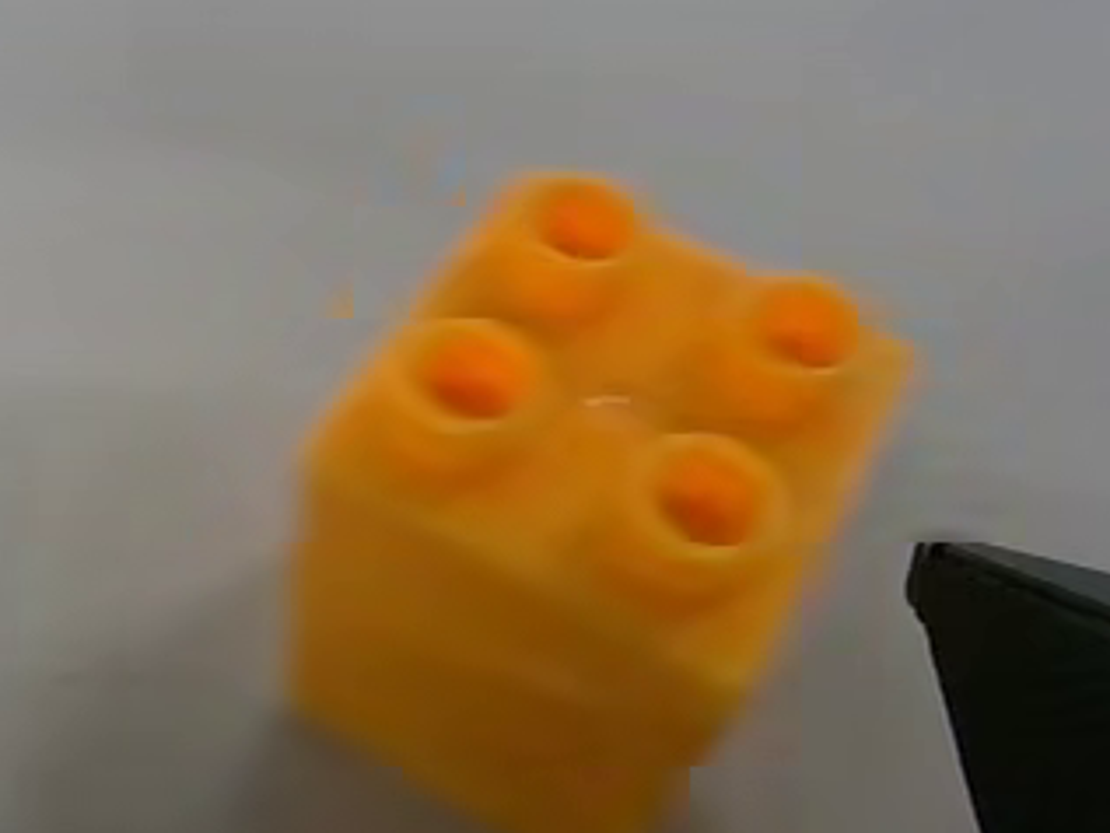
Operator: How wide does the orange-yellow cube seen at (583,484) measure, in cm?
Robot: 3
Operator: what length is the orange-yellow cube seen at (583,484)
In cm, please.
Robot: 5
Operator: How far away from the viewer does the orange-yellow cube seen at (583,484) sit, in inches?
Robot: 4
